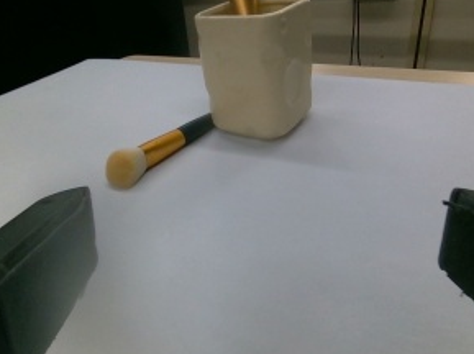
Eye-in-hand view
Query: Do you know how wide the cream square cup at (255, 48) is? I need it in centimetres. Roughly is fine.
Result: 9 cm
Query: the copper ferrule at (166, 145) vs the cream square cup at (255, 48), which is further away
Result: the copper ferrule
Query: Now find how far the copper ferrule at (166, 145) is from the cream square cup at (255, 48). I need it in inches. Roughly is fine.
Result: 4 in
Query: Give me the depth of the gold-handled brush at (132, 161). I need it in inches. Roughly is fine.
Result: 11 in
